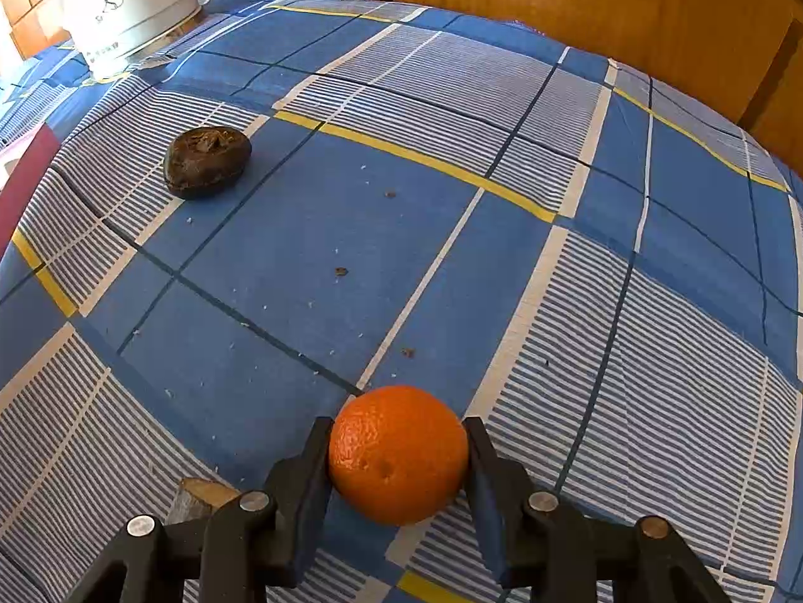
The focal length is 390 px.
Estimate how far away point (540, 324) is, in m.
0.139
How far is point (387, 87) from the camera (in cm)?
20.2
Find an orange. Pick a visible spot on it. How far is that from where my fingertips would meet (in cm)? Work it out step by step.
Where the fingertips would meet: at (401, 431), depth ≈ 12.9 cm
Orange: at (396, 446), depth ≈ 9.0 cm
Ahead = object depth − fingertip depth = 9.0 − 12.9 = -3.9 cm
Right of the fingertips ≈ -0.1 cm
Down from the fingertips ≈ -0.7 cm
Total distance = √(ahead² + right² + down²) = √((-3.9)² + (-0.1)² + (-0.7)²) = 4.0 cm
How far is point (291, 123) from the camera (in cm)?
18.9
